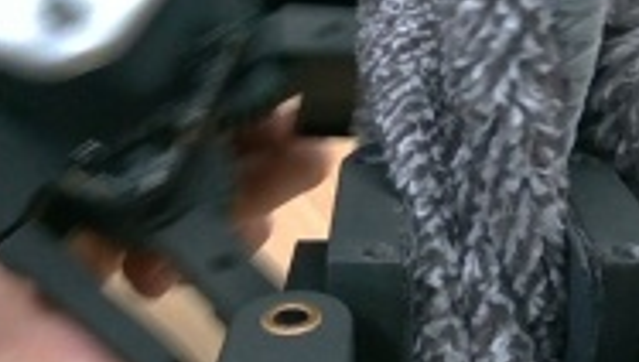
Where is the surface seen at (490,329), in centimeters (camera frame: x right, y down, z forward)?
(1.9, 1.7, 8.1)

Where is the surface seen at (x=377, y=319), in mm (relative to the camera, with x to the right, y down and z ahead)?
(6, 14, 77)

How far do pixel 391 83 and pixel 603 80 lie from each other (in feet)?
0.096

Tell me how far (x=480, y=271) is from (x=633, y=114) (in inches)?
1.26

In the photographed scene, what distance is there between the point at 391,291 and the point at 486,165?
0.019 m

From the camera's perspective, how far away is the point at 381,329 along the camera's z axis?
0.254 feet

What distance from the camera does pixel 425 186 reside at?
87 mm

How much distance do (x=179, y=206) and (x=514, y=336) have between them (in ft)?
0.216

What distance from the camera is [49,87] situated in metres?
0.115

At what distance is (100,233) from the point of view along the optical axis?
133 mm

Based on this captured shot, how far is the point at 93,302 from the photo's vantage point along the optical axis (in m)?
0.121

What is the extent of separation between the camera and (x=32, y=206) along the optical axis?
122 mm

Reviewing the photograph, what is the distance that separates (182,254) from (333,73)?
0.155 feet

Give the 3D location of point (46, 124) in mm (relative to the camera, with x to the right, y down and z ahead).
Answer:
(-42, -9, 120)

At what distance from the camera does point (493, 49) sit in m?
0.084

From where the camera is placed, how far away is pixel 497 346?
8.1 cm

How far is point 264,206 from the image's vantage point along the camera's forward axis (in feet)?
0.612

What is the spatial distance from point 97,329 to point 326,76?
0.063 m
